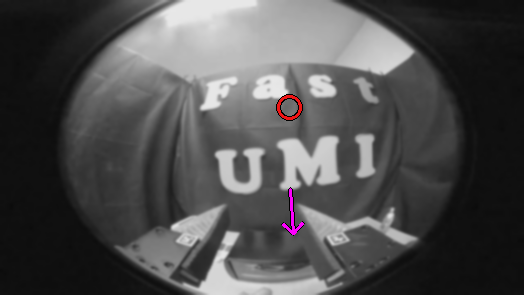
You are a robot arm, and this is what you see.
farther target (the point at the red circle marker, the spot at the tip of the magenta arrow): point at the red circle marker
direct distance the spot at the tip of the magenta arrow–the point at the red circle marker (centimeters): 77.4
